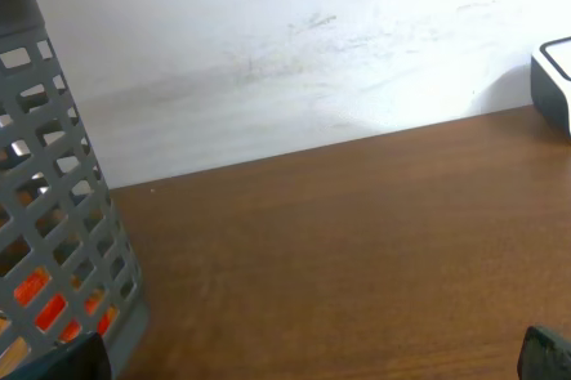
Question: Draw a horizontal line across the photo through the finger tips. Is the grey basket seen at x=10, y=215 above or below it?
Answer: Above.

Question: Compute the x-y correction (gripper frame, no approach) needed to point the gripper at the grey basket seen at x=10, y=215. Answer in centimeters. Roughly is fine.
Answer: 18 cm left, then 4 cm down.

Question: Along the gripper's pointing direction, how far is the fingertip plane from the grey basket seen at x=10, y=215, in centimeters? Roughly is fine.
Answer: ~14 cm.

